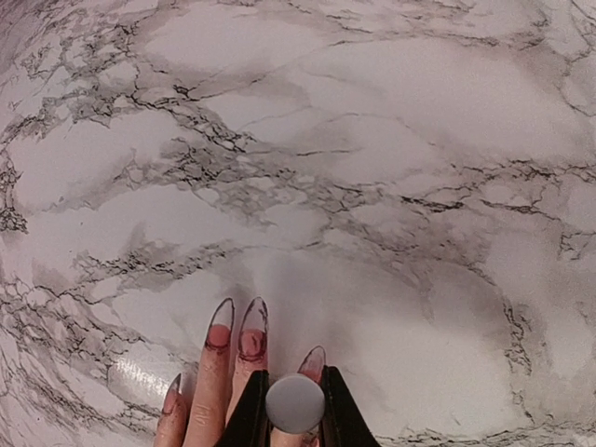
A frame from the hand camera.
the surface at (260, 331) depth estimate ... 128 millimeters
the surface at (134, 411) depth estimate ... 166 millimeters
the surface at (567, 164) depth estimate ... 124 millimeters
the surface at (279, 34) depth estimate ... 169 millimeters
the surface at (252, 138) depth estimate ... 165 millimeters
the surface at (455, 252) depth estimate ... 136 millimeters
